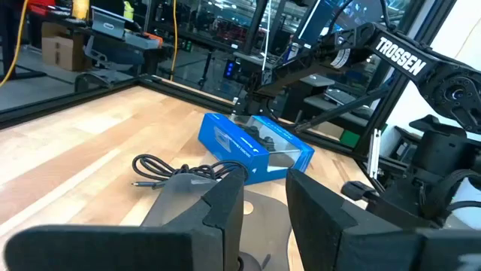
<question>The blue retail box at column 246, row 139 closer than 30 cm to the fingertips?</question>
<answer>no</answer>
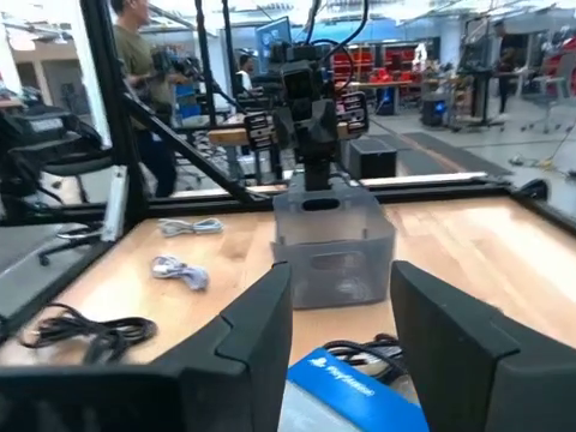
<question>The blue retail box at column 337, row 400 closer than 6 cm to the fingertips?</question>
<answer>no</answer>
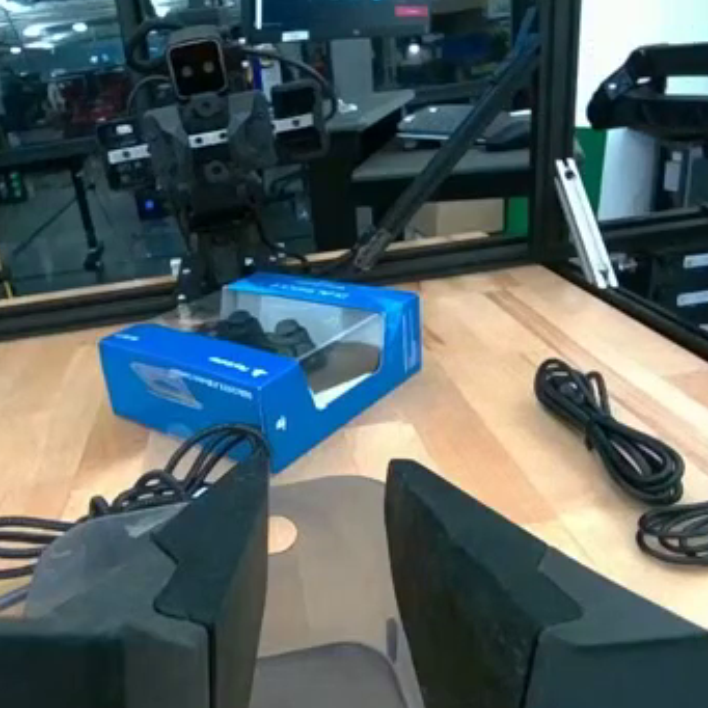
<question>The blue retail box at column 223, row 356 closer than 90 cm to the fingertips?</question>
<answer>yes</answer>
